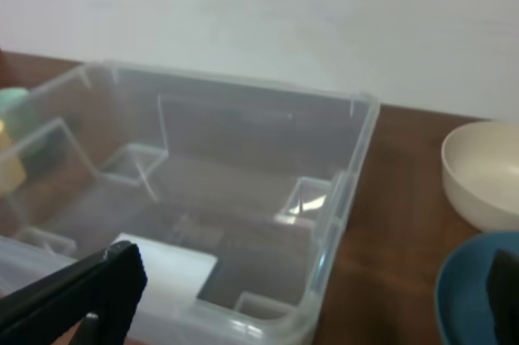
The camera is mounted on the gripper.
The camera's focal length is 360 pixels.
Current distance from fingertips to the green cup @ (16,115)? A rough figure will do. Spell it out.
forty-four centimetres
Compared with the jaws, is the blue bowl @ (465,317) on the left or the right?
right
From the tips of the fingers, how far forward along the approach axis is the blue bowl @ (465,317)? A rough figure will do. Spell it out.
fifteen centimetres
